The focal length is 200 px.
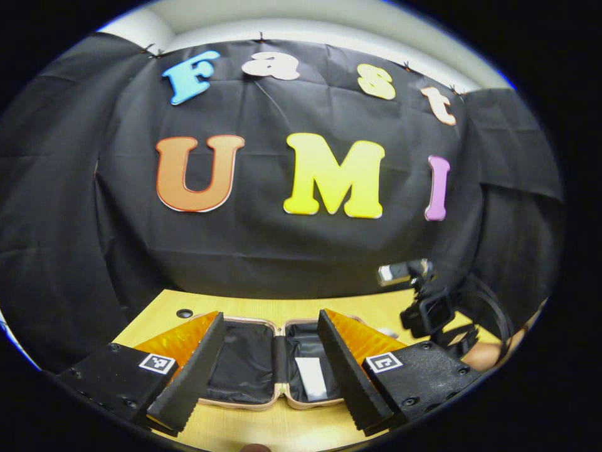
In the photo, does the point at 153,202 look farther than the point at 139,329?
Yes

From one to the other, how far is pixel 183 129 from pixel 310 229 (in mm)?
583

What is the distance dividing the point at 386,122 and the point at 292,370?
93.0 centimetres

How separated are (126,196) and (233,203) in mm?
409

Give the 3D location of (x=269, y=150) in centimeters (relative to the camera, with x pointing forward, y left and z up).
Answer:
(58.0, 9.2, 26.8)

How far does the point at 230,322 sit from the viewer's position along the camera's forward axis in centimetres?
41.9

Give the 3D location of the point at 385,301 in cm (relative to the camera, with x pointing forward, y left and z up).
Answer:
(66.6, -33.5, -32.3)

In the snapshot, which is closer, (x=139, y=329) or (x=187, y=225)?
(x=139, y=329)

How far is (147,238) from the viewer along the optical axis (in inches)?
21.07

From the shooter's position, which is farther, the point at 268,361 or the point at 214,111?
the point at 214,111

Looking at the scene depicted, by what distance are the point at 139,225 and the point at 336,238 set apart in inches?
26.89

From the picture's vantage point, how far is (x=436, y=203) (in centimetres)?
68.4

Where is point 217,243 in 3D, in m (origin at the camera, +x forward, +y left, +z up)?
(0.591, 0.266, -0.065)

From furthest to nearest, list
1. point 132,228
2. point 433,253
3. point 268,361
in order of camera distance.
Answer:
point 433,253 > point 132,228 > point 268,361

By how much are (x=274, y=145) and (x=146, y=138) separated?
1.558ft

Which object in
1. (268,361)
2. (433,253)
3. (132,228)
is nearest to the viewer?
(268,361)

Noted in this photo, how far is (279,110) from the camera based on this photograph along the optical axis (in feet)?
1.84

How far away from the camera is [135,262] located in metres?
0.54

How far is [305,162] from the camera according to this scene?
599 millimetres

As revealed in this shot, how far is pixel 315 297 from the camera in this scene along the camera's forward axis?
683mm

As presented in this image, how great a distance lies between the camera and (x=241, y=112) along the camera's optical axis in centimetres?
54.5

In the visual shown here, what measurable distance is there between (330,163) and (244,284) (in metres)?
0.54

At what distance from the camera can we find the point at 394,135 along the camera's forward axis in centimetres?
64.3
